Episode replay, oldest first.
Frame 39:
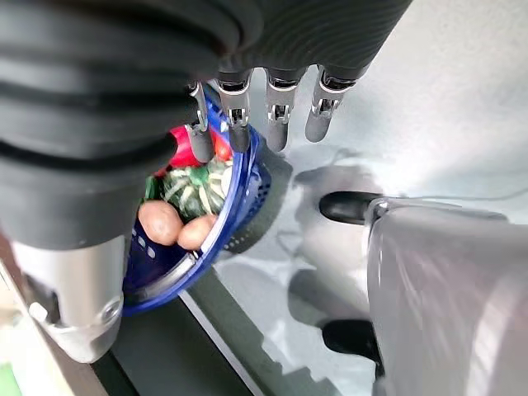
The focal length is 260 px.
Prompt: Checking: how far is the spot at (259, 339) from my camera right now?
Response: ~732 millimeters

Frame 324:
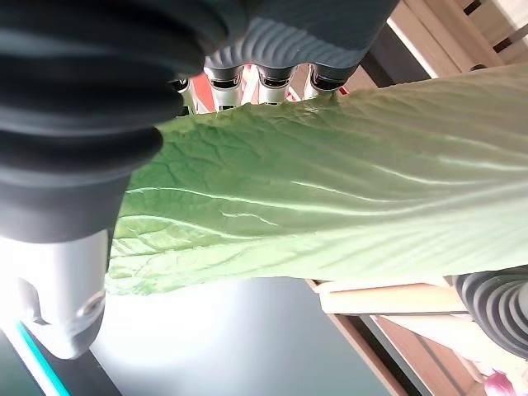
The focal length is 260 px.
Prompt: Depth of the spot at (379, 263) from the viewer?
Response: ~117 millimeters

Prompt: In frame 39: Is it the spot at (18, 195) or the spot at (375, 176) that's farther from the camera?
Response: the spot at (375, 176)

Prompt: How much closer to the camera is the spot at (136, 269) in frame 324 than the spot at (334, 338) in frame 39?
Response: 490 millimeters

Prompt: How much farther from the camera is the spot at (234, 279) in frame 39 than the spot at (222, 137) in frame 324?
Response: 643 millimeters

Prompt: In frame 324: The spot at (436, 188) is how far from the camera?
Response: ~102 millimeters

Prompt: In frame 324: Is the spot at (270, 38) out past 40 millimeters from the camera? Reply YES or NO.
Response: YES

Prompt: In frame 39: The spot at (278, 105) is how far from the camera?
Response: ~165 millimeters

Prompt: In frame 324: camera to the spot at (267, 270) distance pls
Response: ~120 millimeters

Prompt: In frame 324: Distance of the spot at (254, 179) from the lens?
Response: ~103 millimeters

